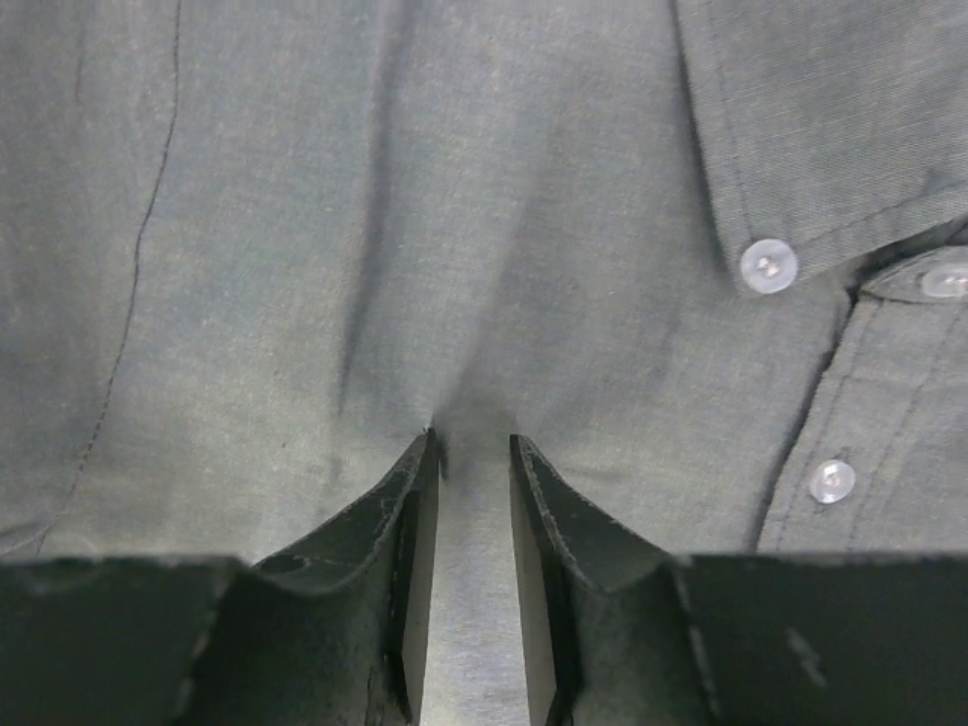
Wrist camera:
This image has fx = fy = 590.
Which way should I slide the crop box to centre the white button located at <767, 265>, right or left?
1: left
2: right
2: right
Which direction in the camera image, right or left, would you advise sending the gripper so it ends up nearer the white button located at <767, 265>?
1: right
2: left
1: right
